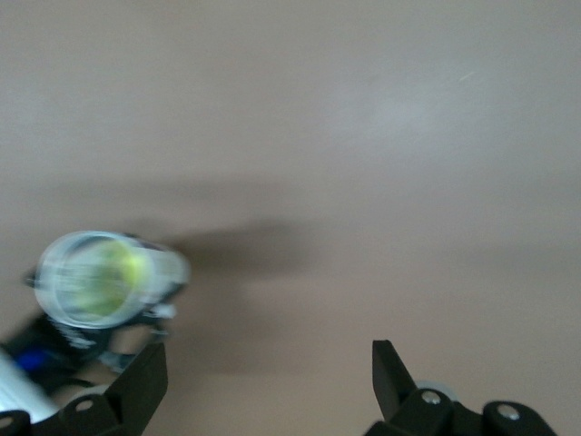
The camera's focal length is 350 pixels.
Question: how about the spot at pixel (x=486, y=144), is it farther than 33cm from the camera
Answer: Yes.

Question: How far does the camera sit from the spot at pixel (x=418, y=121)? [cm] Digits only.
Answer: 43.8

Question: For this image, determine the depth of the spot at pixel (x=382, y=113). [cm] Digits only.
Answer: 43.7

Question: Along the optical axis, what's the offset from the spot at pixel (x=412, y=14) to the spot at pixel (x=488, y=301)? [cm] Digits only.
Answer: 6.8

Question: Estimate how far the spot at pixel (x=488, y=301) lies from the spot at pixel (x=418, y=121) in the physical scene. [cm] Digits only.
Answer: 26.5

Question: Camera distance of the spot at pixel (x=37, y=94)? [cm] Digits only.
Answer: 44.1

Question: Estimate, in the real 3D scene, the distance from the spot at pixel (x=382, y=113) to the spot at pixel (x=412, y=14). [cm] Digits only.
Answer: 11.8

